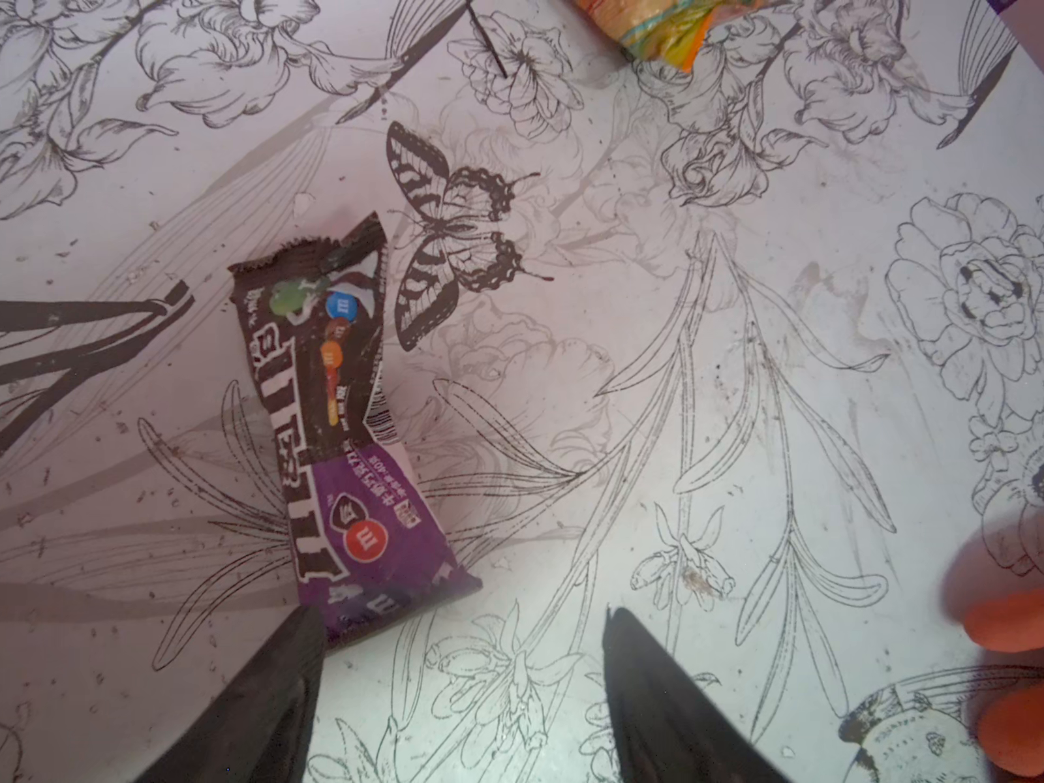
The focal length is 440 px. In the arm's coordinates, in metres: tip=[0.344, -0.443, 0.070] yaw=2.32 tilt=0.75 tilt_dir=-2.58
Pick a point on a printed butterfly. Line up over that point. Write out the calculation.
Printed butterfly: at (466, 254)
Spot straight below the gripper: (450, 607)
Offset right in the picture ≈ 0.009 m
Offset up in the picture ≈ 0.116 m
Picture right, in the arm's axes = (cos(yaw), sin(yaw)) = (cos(2.32), sin(2.32)) = (-0.681, 0.732)
Picture up, in the arm's axes = (-sin(yaw), cos(yaw)) = (-0.732, -0.681)
Move = offset right × picture right + offset up × picture up = 0.009 × (-0.681, 0.732) + 0.116 × (-0.732, -0.681) = (-0.091, -0.072) m
New position = tip + move = (0.344, -0.443) + (-0.091, -0.072) = (0.253, -0.515) m
Distance to move = √((-0.091)² + (-0.072)²) = 0.116 m
Lined up to begin with (within 0.02 m)? 0.116 ≥ 0.02, so no
